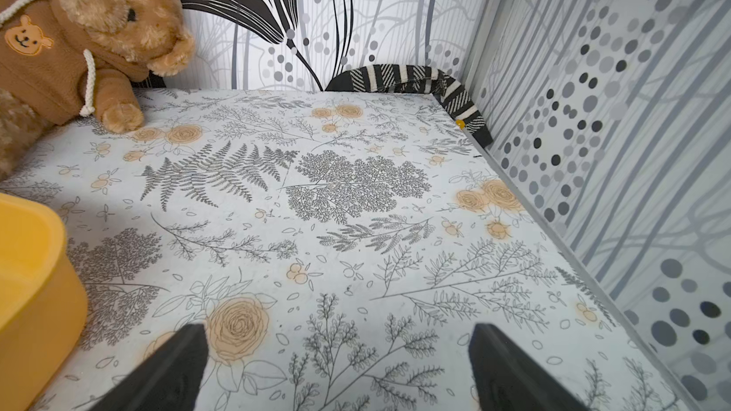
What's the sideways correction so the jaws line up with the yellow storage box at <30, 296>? left: 13.8cm
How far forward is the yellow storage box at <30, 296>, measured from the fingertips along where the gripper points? 3.0cm
